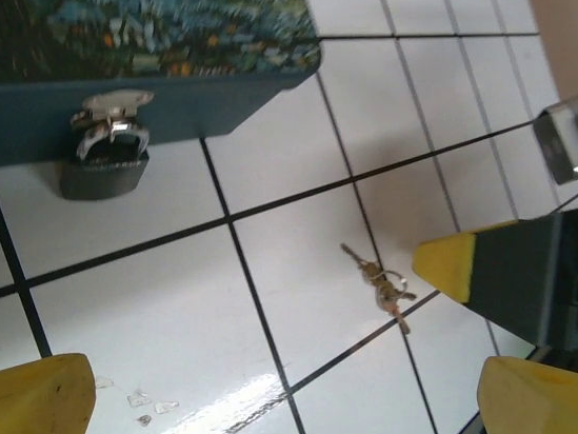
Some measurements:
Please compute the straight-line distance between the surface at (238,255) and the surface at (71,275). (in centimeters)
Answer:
I'd say 8.2 cm.
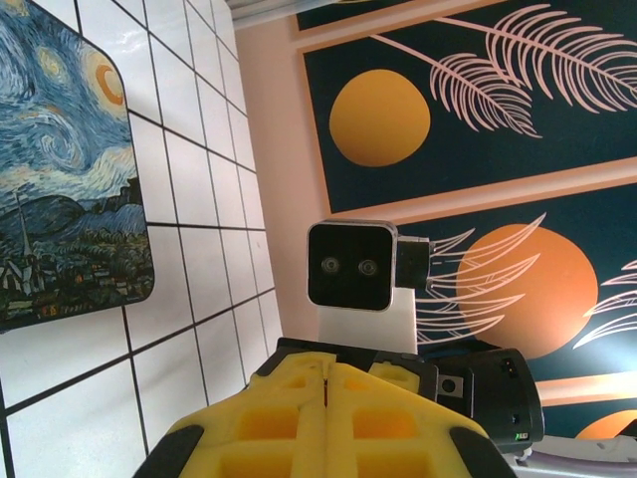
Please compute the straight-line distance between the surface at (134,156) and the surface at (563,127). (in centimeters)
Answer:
I'd say 71.2 cm.
